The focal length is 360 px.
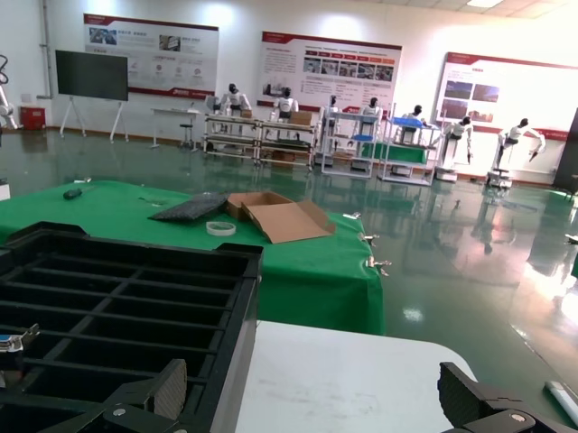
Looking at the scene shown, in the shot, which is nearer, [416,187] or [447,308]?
[447,308]

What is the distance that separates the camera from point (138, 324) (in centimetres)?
37.2

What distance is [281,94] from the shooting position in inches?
272.15

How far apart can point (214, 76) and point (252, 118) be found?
4.035 ft

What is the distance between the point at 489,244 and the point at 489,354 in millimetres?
2269

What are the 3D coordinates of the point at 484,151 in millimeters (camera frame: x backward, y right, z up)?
(-6801, 3749, 1315)

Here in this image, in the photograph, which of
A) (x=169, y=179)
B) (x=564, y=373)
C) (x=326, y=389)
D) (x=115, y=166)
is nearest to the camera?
(x=326, y=389)

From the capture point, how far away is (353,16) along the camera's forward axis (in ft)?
21.34

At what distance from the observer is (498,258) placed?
371.1 cm

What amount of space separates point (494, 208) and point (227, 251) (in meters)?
5.88

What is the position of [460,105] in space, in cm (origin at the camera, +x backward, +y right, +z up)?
(-665.3, 320.5, 214.2)

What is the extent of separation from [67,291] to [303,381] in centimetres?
32.8

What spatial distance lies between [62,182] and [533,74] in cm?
780.3

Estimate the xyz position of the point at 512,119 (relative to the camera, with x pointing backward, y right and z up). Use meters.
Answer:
(-6.636, 4.199, 1.886)

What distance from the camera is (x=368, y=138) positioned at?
6.59 meters

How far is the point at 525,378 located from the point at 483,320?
1.897 ft

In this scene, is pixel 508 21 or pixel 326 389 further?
pixel 508 21

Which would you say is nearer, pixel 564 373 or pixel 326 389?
pixel 326 389

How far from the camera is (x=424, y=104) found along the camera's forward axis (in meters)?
6.76

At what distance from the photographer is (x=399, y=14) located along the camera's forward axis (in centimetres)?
643.1

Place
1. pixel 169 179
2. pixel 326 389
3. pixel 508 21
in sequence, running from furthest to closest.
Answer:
1. pixel 508 21
2. pixel 169 179
3. pixel 326 389

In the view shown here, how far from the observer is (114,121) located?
7193 millimetres

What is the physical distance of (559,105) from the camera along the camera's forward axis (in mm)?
6515
